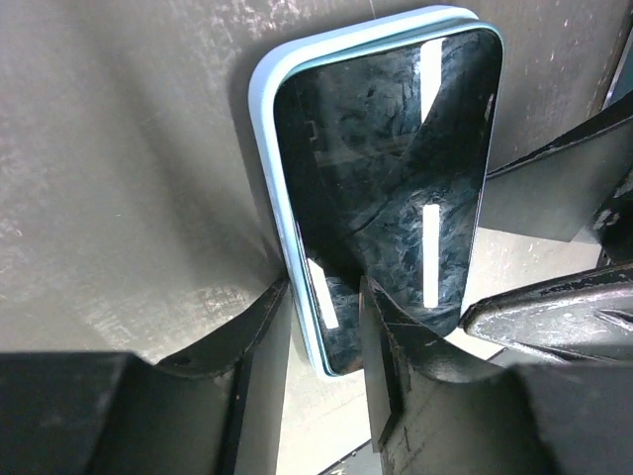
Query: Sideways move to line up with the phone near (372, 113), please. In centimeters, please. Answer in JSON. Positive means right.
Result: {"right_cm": 1.3}
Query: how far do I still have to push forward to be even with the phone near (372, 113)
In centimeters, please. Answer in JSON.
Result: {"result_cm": 1.7}
